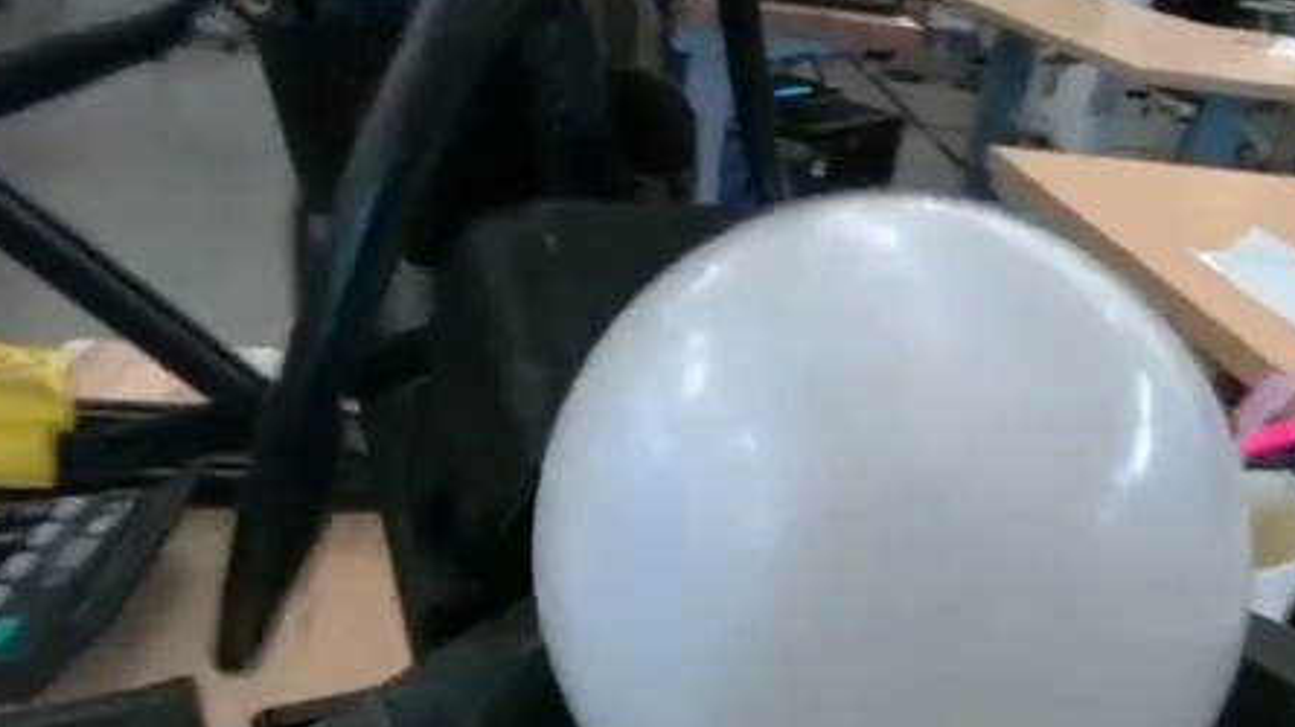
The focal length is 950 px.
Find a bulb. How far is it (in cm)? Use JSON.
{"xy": [894, 565], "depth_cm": 6.1}
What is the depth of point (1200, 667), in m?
0.066
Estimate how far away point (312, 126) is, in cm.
15.6
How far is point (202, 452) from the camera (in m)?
0.505
